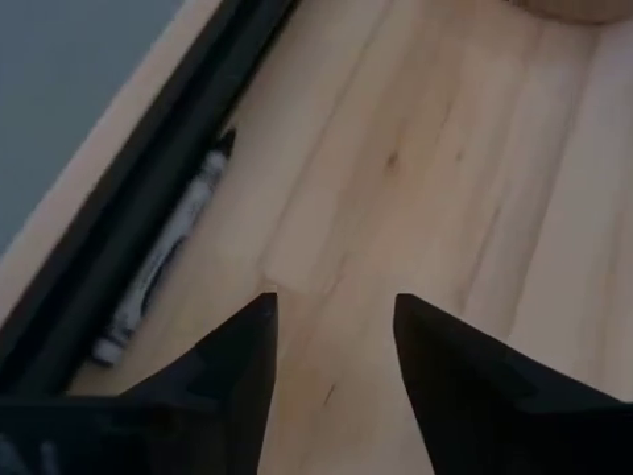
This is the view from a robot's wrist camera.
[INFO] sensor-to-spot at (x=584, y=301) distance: 6.5 inches
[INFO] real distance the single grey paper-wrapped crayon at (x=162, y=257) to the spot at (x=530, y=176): 5.7 inches
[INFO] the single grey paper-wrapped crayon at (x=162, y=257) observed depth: 5.3 inches
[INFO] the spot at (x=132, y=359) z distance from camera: 5.2 inches
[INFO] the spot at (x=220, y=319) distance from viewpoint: 5.5 inches
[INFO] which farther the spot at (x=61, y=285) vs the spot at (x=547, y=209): the spot at (x=547, y=209)
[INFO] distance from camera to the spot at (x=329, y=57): 6.9 inches
